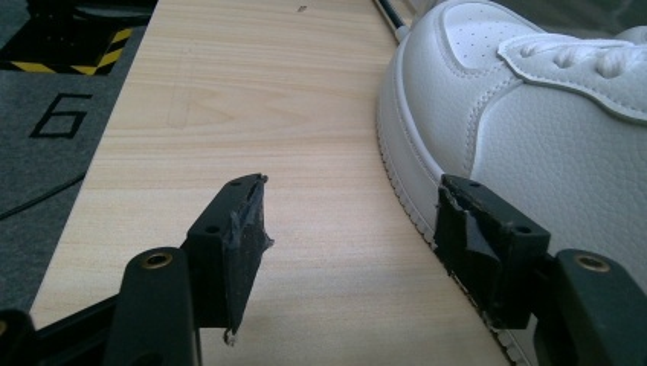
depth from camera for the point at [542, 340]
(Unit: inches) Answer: 2.6 inches.
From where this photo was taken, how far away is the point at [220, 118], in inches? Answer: 7.0 inches.
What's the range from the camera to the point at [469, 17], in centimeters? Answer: 16.7 centimeters.
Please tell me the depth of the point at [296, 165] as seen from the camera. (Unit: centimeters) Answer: 16.4 centimeters.
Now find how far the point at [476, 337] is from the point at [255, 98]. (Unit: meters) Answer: 0.161 meters.
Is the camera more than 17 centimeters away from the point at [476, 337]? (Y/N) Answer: N.
